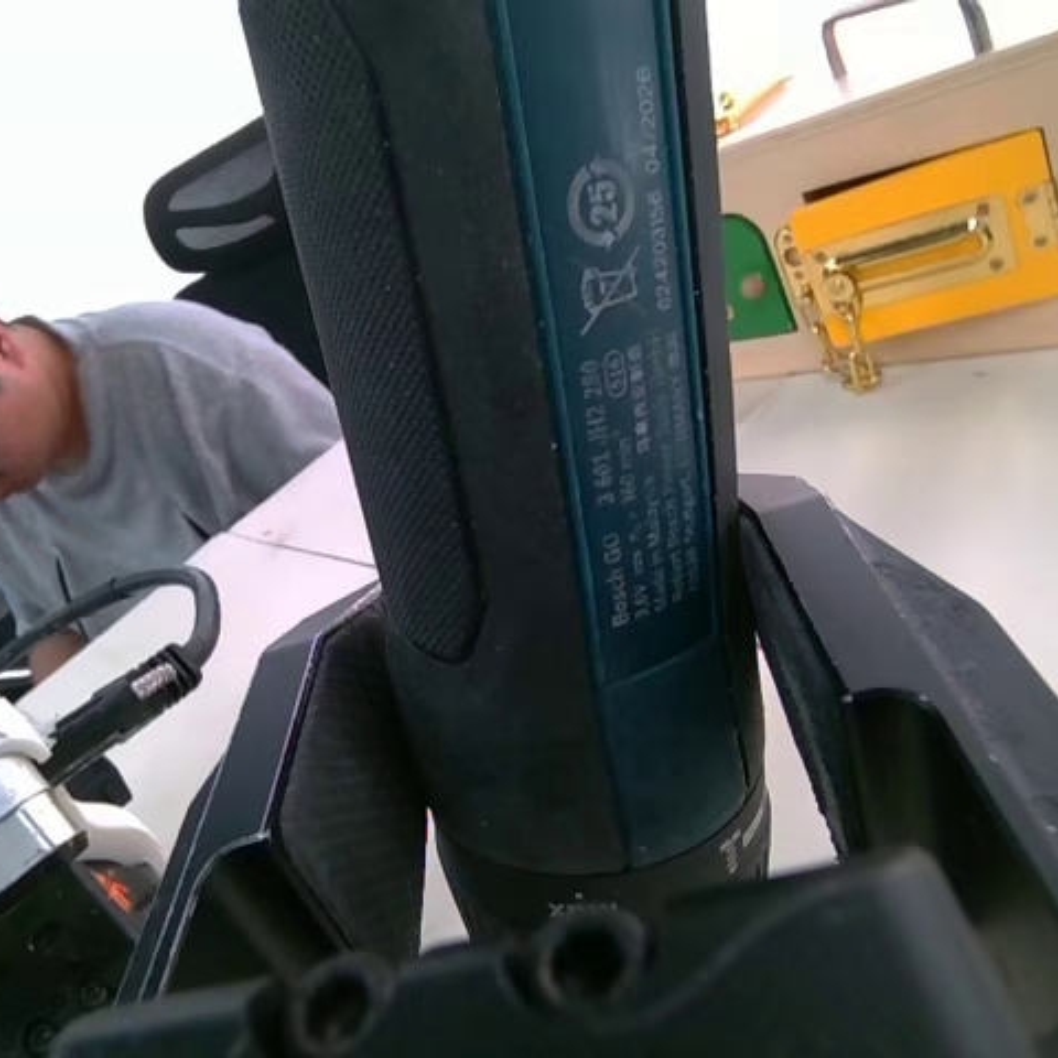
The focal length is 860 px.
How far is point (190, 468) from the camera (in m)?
0.905
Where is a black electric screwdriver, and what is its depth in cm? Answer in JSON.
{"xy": [503, 210], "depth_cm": 5.6}
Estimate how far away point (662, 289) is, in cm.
6.2
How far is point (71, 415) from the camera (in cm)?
88.1
